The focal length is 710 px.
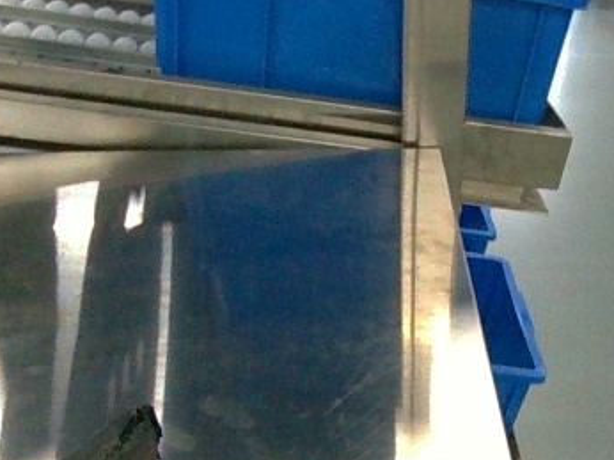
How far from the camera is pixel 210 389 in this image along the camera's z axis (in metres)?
0.424

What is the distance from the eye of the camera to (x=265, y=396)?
0.416 meters

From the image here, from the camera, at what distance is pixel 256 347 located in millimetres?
461

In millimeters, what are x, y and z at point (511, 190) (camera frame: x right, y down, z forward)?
(254, -48, 867)

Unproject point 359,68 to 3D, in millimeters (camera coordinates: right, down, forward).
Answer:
(60, -183, 817)

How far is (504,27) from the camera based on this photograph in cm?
77.2

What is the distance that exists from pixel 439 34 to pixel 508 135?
0.166 metres

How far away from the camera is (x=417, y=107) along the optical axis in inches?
28.91

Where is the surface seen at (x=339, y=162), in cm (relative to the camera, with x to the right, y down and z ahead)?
(3.4, -6.8, 73.2)

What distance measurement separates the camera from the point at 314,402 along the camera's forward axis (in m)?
0.409

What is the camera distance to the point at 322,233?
601 millimetres

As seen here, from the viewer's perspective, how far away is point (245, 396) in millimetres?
417

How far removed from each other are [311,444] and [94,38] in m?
0.794

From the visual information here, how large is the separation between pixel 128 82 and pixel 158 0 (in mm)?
98

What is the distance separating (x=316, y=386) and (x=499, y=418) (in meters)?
0.108

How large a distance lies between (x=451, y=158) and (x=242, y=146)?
0.228m

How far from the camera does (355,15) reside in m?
0.790

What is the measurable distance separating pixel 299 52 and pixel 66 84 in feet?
0.839
